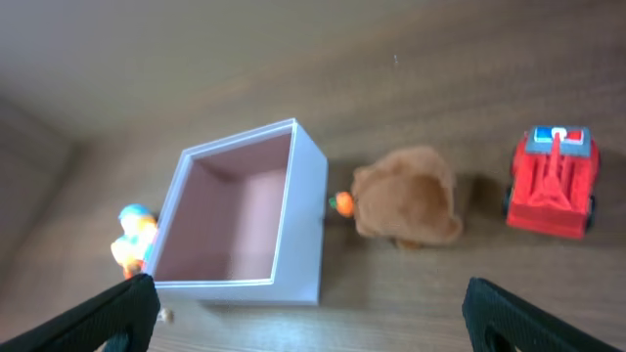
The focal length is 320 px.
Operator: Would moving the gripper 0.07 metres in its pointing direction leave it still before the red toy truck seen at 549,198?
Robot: Yes
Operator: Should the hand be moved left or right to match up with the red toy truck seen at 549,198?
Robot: Right
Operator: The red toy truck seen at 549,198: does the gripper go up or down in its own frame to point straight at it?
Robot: Down
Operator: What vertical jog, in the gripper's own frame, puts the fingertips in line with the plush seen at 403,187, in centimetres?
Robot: 5.2 centimetres down
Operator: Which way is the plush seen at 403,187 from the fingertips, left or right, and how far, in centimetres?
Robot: 7.9 centimetres right
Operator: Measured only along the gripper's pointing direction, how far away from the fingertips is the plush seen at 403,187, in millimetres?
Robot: 173 millimetres
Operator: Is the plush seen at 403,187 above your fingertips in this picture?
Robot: Yes
